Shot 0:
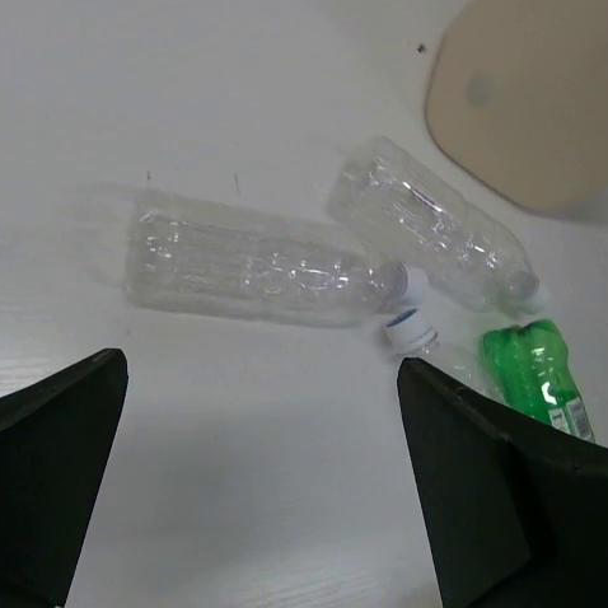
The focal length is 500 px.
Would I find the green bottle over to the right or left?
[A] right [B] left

[A] right

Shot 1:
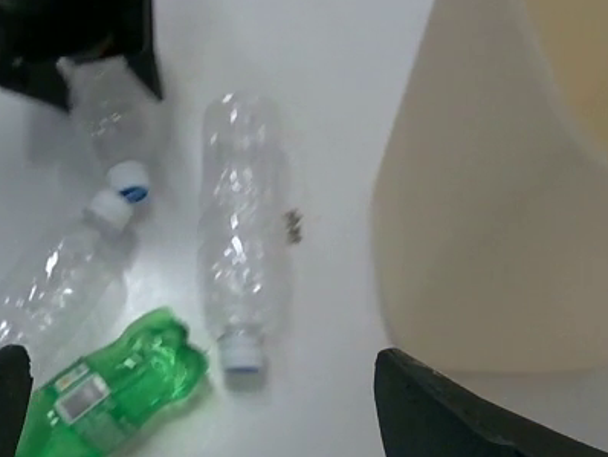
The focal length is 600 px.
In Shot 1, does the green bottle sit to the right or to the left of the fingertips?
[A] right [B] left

[B] left

